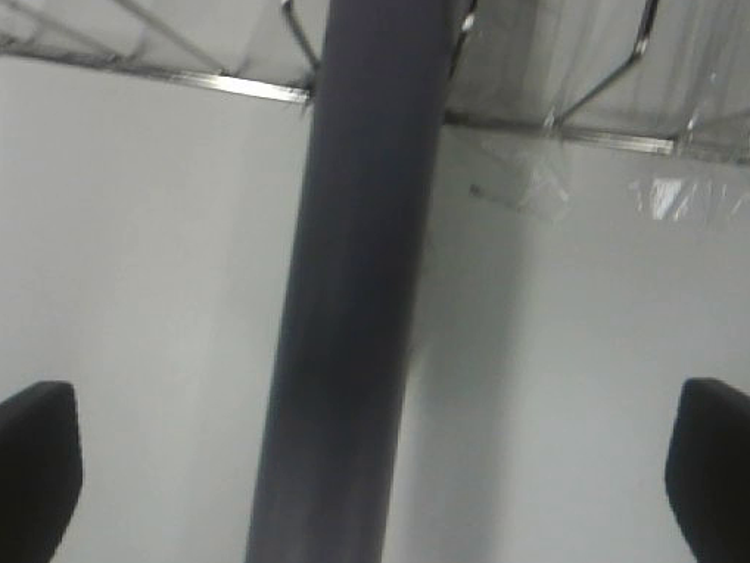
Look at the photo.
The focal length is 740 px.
Prompt: The brush handle at <354, 282> — how far ahead of the fingertips along the approach axis?
Response: For the fingertips to be even with the brush handle at <354, 282>, the arm must advance 4.3 cm.

Prompt: How much do the fingers need to go left or right to get in line with the brush handle at <354, 282>?
Response: The left/right displacement of the brush handle at <354, 282> relative to the tool tip is 0.4 cm left.

